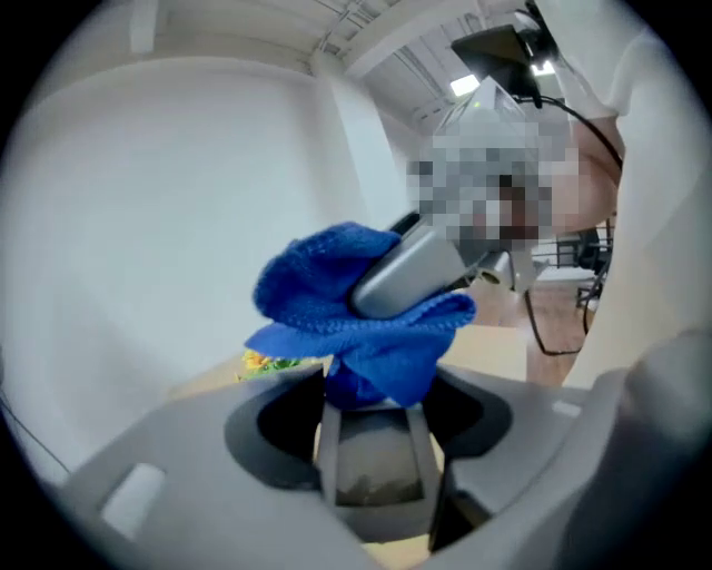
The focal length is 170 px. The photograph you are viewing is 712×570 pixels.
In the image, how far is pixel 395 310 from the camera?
0.071 meters

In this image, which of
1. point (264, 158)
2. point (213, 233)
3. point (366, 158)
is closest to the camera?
point (213, 233)

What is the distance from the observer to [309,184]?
0.936 metres

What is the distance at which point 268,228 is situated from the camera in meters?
0.792

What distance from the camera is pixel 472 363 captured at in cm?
30.3

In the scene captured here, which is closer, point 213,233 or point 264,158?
point 213,233

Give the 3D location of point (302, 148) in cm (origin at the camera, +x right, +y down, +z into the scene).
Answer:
(-37.4, -86.7, 88.1)

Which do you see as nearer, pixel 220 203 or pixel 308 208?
pixel 220 203

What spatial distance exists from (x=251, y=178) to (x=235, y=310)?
679mm

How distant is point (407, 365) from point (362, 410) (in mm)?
49

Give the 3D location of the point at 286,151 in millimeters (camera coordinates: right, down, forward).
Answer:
(-446, -795, 818)

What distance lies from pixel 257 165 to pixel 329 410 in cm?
110.1

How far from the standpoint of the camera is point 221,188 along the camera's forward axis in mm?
618

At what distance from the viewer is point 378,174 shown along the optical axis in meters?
1.021

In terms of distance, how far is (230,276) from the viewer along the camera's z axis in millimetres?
671

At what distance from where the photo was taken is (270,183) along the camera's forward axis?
0.782 m

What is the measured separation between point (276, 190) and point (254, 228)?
0.256m

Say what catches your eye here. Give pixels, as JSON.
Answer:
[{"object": "cloth", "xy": [334, 301]}, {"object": "remote control", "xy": [373, 463]}]
